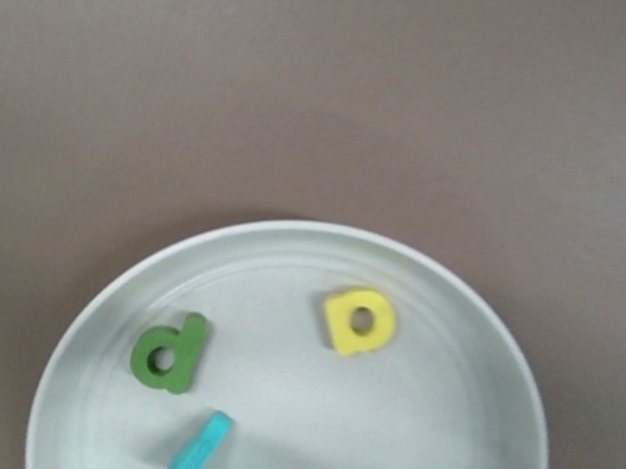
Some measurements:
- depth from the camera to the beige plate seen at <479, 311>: 22.3cm
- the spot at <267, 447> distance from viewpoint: 24.9cm
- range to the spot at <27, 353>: 24.5cm
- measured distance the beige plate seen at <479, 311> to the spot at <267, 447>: 10.2cm
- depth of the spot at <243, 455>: 24.9cm
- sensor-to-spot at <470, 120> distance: 24.0cm
